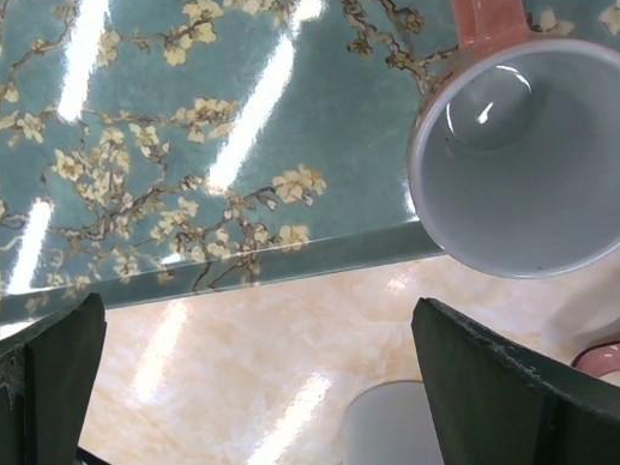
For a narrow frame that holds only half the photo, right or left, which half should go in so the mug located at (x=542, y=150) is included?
right
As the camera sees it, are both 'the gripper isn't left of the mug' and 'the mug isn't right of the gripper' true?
no
